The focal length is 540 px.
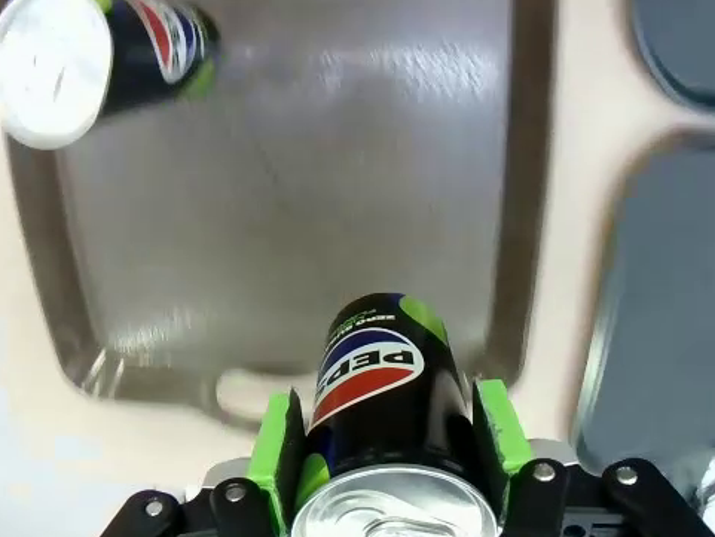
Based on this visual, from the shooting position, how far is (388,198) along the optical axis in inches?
11.08

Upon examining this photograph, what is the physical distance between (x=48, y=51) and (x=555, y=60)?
0.209m

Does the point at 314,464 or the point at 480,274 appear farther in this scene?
the point at 480,274

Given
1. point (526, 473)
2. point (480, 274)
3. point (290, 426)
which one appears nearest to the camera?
point (526, 473)

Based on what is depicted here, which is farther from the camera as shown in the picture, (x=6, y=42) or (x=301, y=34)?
(x=301, y=34)

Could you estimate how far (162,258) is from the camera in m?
0.297

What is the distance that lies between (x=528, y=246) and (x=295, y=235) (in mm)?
126

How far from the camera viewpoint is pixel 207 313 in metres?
0.313

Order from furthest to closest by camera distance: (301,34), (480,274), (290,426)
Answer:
1. (480,274)
2. (301,34)
3. (290,426)

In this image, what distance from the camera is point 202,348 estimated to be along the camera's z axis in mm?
323

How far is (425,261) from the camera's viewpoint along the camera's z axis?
296mm

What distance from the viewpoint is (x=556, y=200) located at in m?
0.284

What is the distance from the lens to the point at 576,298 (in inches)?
12.20

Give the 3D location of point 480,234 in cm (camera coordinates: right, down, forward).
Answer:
(6.8, -1.9, 28.9)

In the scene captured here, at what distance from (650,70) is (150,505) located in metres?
0.294

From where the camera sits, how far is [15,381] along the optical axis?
13.59 inches

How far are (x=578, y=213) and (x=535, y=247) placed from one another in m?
0.041

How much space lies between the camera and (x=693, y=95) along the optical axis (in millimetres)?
253

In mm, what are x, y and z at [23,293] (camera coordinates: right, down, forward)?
(-225, 16, 313)

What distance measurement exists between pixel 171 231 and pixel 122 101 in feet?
0.450

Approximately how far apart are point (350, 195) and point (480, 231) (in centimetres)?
7.4

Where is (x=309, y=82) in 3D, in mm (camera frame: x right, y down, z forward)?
(-24, -92, 255)

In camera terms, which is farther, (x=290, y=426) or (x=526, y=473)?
(x=290, y=426)
